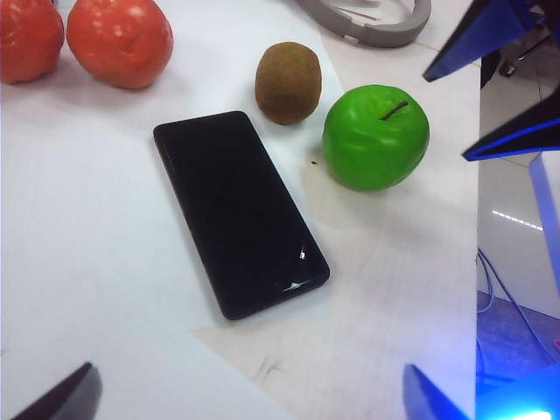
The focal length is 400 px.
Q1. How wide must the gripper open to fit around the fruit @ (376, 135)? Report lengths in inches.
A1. 3.0

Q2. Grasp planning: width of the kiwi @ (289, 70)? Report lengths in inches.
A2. 2.2

